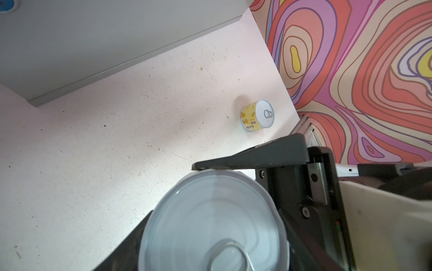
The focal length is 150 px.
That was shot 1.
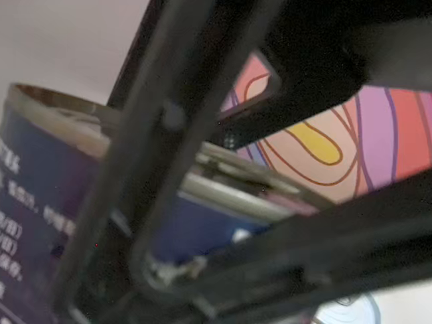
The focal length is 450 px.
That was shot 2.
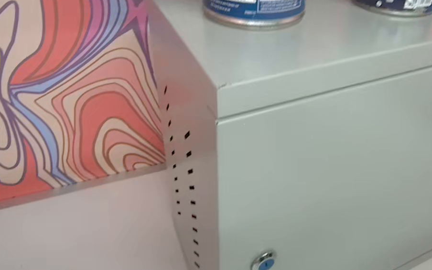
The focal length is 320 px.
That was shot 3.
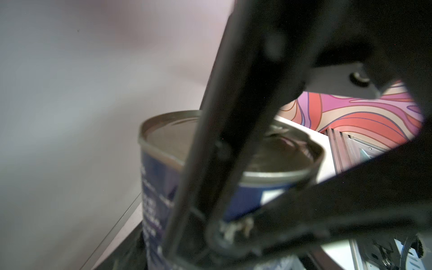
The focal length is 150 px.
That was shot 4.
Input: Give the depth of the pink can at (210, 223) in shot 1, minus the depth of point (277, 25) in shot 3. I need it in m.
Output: -0.150
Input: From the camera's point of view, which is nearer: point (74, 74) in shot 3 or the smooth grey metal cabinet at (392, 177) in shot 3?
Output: smooth grey metal cabinet at (392, 177) in shot 3
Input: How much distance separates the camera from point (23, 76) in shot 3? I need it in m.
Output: 0.513
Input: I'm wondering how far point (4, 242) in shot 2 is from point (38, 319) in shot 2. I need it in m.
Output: 0.014
